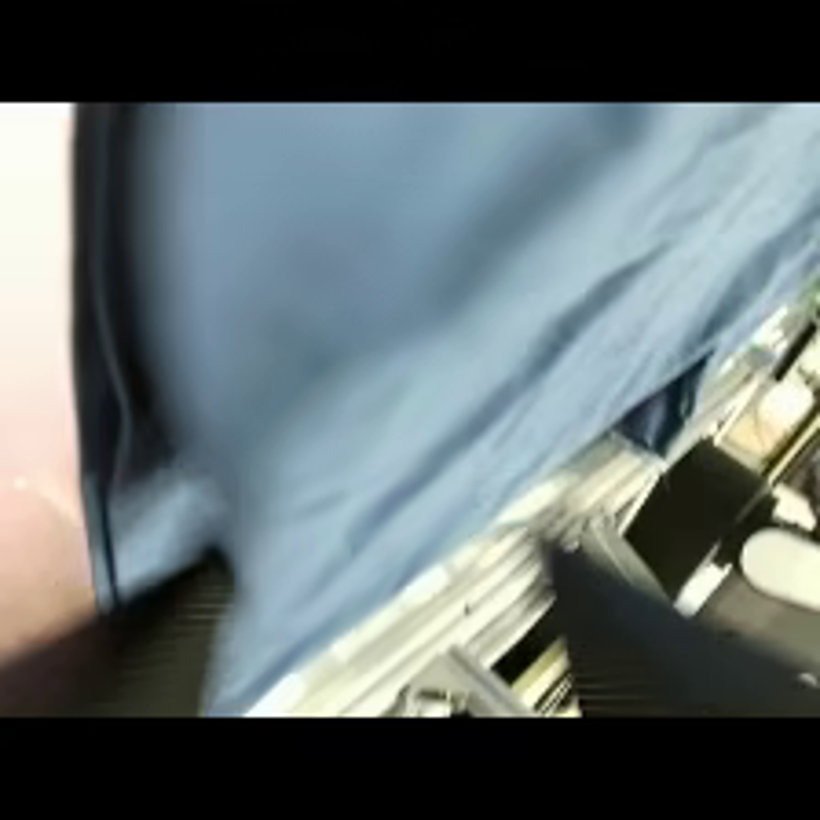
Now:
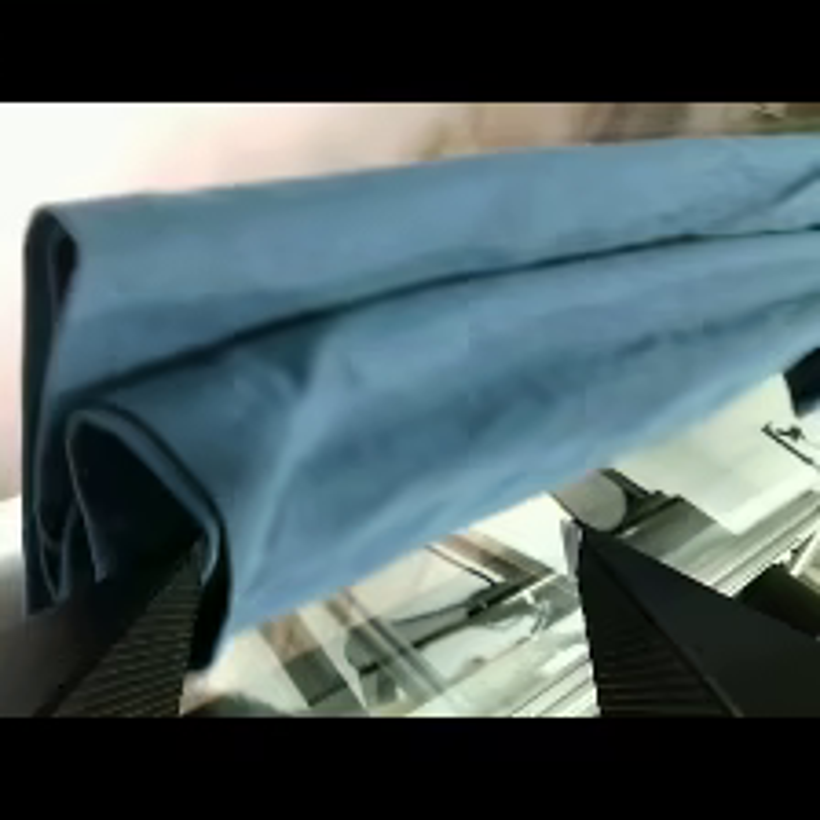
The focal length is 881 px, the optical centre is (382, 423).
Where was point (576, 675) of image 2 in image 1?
[514, 557]
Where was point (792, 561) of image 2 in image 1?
[717, 431]
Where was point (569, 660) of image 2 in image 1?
[507, 543]
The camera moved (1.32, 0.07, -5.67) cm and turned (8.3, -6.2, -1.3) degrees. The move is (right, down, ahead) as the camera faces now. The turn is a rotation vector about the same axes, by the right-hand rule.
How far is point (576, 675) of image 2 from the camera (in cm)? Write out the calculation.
In image 1: (514, 557)
Lens distortion: small
Corrected for the turn = (514, 557) rotated by (-8.3, 6.2, 1.3) degrees = (615, 701)
Shift in x = 615 − 576 = 39 px
Pixels from centre = 615 − 382 = 233 px
Depth = (focal length × move right − pixels from centre × move ahead) ÷ shift = (881 × 1.32 − 233 × (-5.67)) ÷ 39 = (1162.92 − (-1321.11)) ÷ 39 = 2484.03 ÷ 39 = 63.7 cm
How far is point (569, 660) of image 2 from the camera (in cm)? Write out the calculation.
In image 1: (507, 543)
Lens distortion: small
Corrected for the turn = (507, 543) rotated by (-8.3, 6.2, 1.3) degrees = (608, 685)
Shift in x = 608 − 569 = 39 px
Pixels from centre = 608 − 382 = 226 px
Depth = (focal length × move right − pixels from centre × move ahead) ÷ shift = (881 × 1.32 − 226 × (-5.67)) ÷ 39 = (1162.92 − (-1281.42)) ÷ 39 = 2444.34 ÷ 39 = 62.7 cm
